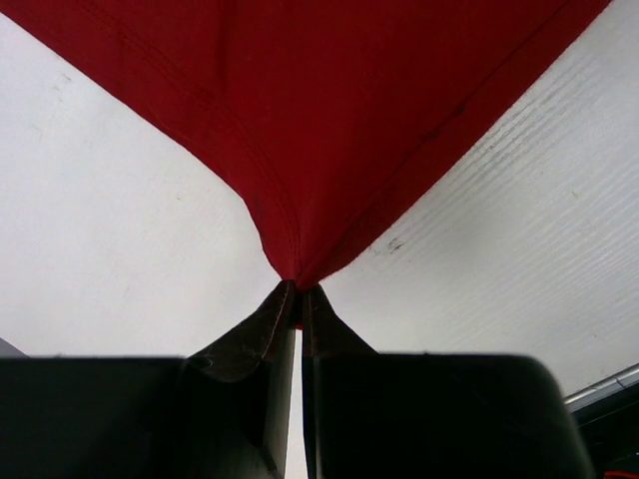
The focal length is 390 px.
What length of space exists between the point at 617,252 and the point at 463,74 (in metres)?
0.11

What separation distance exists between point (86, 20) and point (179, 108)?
56 mm

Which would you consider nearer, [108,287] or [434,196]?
[434,196]

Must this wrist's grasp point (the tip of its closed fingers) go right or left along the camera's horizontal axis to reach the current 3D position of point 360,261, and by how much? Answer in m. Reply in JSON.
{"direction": "right", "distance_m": 0.030}

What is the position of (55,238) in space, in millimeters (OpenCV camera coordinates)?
(-169, -5, 251)

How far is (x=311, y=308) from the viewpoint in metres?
0.11

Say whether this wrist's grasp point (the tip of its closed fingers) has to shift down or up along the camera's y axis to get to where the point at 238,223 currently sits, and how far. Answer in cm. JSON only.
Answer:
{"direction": "up", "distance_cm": 2.9}

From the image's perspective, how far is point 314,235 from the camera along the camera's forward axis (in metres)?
0.18

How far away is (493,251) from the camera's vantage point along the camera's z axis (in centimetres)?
19.0

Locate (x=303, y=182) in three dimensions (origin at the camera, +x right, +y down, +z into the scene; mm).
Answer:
(-6, -30, 184)

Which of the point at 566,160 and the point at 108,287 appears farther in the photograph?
the point at 108,287

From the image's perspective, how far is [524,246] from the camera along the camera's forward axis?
18.5 cm

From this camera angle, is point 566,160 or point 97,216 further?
point 97,216

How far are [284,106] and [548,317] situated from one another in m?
0.17

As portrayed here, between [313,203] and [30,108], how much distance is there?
0.547 feet

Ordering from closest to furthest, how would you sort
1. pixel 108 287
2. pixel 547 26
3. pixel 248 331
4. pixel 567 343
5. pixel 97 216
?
pixel 248 331, pixel 547 26, pixel 567 343, pixel 97 216, pixel 108 287

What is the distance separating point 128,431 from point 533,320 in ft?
0.71

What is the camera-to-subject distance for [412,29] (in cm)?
14.5

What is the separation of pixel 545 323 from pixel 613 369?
0.05 metres

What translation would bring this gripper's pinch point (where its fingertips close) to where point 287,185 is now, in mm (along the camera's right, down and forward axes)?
(-8, -46, 39)

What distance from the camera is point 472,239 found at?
0.19m

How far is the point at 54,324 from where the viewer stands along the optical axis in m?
0.29

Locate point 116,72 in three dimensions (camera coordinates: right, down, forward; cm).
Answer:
(-9.6, -8.4, 18.6)

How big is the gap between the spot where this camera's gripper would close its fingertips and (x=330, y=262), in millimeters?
27

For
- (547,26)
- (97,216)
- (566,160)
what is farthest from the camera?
(97,216)

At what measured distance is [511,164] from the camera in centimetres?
17.0

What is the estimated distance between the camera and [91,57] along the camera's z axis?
186mm
